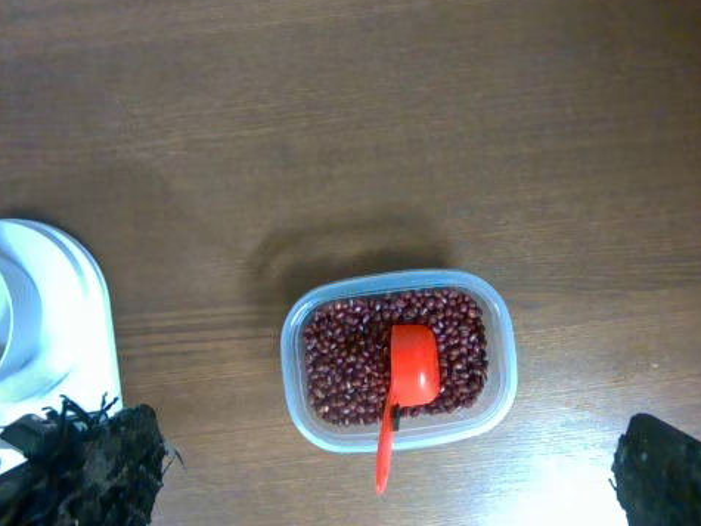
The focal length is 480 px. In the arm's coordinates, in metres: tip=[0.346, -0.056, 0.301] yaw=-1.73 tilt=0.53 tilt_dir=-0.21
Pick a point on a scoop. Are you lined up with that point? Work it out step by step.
Scoop: at (415, 353)
Where the gripper would land: (386, 342)
Offset right in the image ≈ 0.019 m
Offset up in the image ≈ -0.006 m
Image right, in the arm's axes = (cos(yaw), sin(yaw)) = (cos(-1.73), sin(-1.73)) = (-0.159, -0.987)
Image up, in the arm's axes = (-sin(yaw), cos(yaw)) = (0.987, -0.159)
Move = offset right * image right + offset up * image up = 0.019 * (-0.159, -0.987) + (-0.006) * (0.987, -0.159) = (-0.009, -0.018) m
New position = tip + move = (0.346, -0.056) + (-0.009, -0.018) = (0.337, -0.074) m
Distance to move = sqrt((-0.009)^2 + (-0.018)^2) = 0.02012 m
Lined up (within 0.02 m)? 0.02012 >= 0.02, so no
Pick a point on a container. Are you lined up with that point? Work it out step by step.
Container: at (427, 430)
Where the gripper would land: (386, 342)
Offset right in the image ≈ 0.029 m
Offset up in the image ≈ -0.059 m
Image right, in the arm's axes = (cos(yaw), sin(yaw)) = (cos(-1.73), sin(-1.73)) = (-0.159, -0.987)
Image up, in the arm's axes = (-sin(yaw), cos(yaw)) = (0.987, -0.159)
Move = offset right * image right + offset up * image up = 0.029 * (-0.159, -0.987) + (-0.059) * (0.987, -0.159) = (-0.063, -0.019) m
New position = tip + move = (0.346, -0.056) + (-0.063, -0.019) = (0.283, -0.075) m
Distance to move = sqrt((-0.063)^2 + (-0.019)^2) = 0.066 m
Lined up (within 0.02 m)? 0.066 >= 0.02, so no
